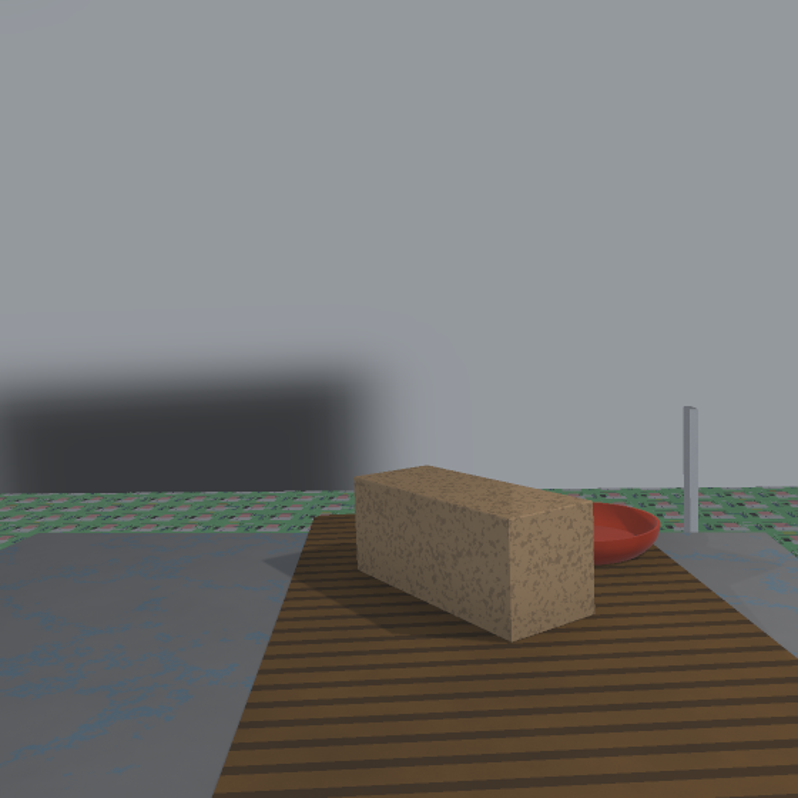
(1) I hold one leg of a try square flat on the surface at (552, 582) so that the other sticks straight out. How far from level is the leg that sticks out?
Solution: 0 degrees
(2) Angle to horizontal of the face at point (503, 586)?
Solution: 90 degrees
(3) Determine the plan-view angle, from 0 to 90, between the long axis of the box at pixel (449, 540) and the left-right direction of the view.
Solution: 57 degrees
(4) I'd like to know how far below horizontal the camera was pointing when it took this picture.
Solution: 5 degrees
